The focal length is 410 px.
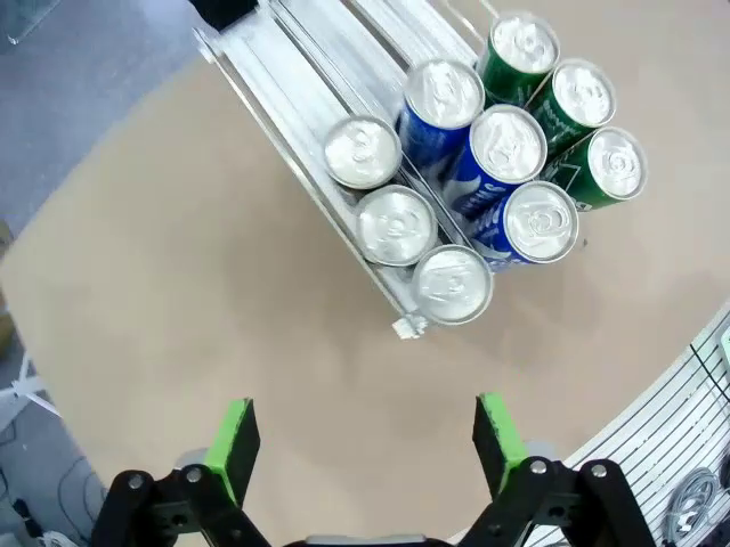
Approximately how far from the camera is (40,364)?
40.3cm

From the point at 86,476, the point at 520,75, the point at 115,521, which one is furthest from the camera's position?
the point at 86,476

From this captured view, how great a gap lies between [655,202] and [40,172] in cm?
198.8

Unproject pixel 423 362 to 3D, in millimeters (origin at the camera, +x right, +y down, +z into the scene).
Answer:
(54, 84, 387)

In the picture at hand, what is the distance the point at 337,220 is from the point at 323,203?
0.83 inches

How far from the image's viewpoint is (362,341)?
0.389 m

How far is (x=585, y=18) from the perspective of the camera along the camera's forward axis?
1.228ft

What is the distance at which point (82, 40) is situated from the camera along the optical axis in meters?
1.312

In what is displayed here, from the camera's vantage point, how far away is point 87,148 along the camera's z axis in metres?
1.308

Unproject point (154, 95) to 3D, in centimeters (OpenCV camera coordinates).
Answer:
(-24.2, -20.6, 39.2)

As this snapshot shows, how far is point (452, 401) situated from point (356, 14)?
16.39 inches

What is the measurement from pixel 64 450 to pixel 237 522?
1.896 meters

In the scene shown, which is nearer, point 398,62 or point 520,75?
point 520,75

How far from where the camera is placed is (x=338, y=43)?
0.378 meters

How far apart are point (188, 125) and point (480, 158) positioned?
1.030ft

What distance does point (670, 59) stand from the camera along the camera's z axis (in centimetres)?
37.1

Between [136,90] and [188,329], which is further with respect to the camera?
[136,90]

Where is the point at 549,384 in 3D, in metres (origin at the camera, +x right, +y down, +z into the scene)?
(0.186, 0.111, 0.382)

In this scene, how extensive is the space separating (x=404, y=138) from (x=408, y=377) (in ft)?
0.726

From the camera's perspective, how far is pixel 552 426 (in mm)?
382

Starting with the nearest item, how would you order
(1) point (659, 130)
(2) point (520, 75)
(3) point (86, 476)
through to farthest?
(2) point (520, 75) → (1) point (659, 130) → (3) point (86, 476)

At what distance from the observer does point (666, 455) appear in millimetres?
502
